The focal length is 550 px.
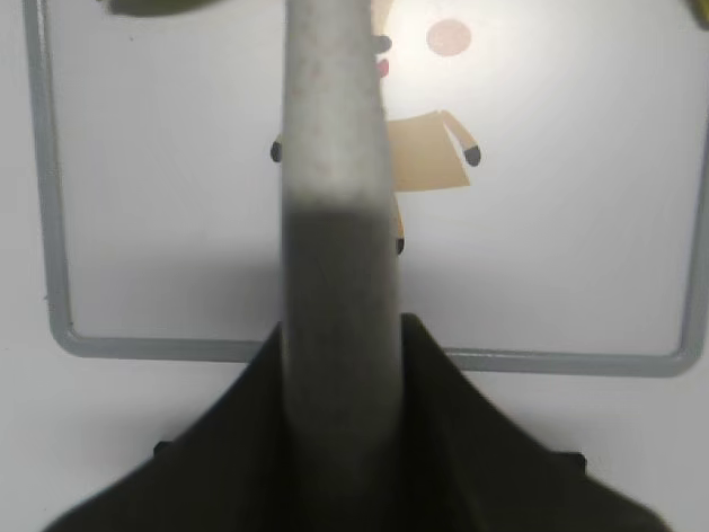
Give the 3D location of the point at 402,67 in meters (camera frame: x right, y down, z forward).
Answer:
(0.015, -0.061, 0.169)

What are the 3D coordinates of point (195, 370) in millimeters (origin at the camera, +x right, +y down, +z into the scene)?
(-58, 38, 205)

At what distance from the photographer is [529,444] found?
0.075 meters

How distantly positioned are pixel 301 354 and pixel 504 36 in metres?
0.127

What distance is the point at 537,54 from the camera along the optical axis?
16.5 centimetres

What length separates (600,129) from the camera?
0.170m

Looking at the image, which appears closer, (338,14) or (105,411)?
(338,14)

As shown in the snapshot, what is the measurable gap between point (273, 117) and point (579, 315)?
0.392ft

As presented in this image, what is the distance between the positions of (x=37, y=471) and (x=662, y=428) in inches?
9.12

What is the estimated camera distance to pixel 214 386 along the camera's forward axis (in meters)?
0.206

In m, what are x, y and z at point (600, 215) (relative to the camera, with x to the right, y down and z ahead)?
(0.078, -0.016, 0.176)

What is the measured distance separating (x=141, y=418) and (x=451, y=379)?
158mm

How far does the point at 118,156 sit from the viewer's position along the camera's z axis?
0.184 m

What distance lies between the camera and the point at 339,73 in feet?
0.265

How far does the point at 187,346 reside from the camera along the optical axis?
199mm

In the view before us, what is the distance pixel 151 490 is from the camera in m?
0.064

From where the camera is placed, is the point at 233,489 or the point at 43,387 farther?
the point at 43,387

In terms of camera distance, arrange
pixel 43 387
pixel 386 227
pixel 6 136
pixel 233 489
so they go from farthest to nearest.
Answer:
1. pixel 43 387
2. pixel 6 136
3. pixel 386 227
4. pixel 233 489

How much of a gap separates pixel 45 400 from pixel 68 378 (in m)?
0.013

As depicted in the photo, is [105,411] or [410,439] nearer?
[410,439]

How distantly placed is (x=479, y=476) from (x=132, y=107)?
162mm

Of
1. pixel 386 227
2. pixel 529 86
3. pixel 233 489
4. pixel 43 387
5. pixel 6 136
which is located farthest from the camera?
pixel 43 387

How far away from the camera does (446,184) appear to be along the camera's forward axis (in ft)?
0.581
